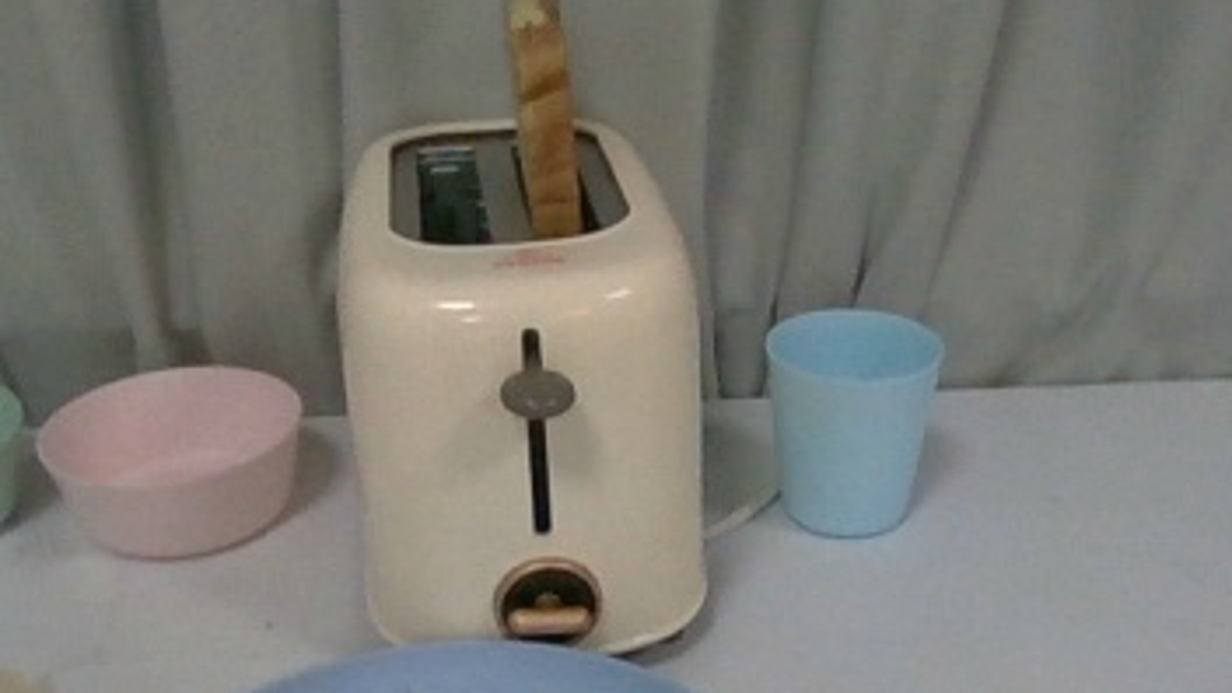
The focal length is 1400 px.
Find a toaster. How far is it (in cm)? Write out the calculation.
Position in the image: (523, 369)
Endpoints: (349, 392), (699, 384)
Span in the image = √((699 − 349)² + (392 − 384)²) = 350 px
Actual span ≈ 12.3 cm
Distance = focal length × actual span / span in the image = 1400 × 12.3 / 350 = 49.2 cm
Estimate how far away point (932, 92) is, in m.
0.641
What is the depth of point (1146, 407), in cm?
72.6
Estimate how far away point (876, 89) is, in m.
0.639
